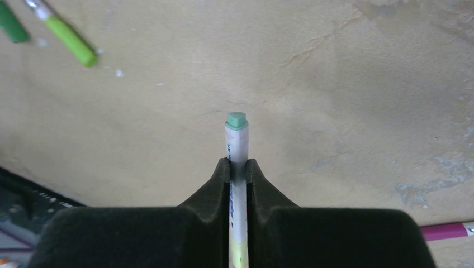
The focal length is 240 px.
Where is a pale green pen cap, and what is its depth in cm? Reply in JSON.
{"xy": [236, 123], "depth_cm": 12.9}
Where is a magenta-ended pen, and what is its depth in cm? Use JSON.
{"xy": [455, 230], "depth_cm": 20.5}
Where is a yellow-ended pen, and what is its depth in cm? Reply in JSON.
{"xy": [60, 28], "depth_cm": 18.2}
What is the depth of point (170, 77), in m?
0.194
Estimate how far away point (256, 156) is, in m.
0.219
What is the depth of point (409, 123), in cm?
17.0
